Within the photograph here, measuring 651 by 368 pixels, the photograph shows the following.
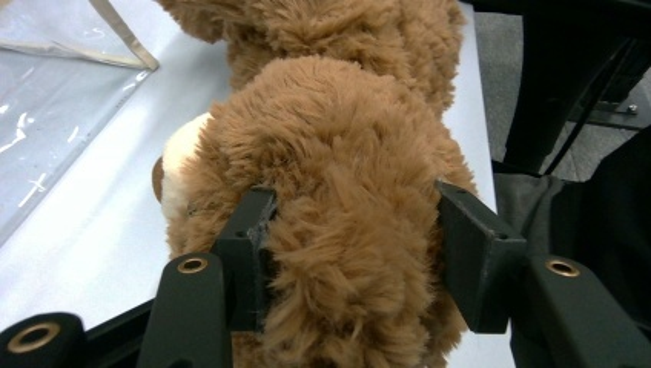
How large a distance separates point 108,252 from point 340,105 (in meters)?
0.186

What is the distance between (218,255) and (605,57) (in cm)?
45.5

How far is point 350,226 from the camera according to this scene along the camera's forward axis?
0.253 feet

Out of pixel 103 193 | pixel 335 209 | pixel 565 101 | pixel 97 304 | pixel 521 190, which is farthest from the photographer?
pixel 565 101

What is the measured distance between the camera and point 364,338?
73mm

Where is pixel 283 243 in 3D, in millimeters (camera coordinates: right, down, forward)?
(-10, 13, 75)

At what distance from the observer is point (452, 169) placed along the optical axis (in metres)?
0.104

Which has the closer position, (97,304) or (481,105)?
(97,304)

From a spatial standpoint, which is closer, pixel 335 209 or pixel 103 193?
pixel 335 209

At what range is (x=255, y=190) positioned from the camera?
0.088m

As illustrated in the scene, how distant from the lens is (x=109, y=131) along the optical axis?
0.845 ft

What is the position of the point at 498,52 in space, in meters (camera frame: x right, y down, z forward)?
(0.680, -0.518, 1.305)

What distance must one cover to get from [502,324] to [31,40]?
1.442ft

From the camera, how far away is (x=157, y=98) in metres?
0.276

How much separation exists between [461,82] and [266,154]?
244mm

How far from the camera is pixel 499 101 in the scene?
3.769ft

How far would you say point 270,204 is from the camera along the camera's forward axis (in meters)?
0.082

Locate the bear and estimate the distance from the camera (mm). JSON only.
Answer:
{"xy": [338, 154], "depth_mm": 87}
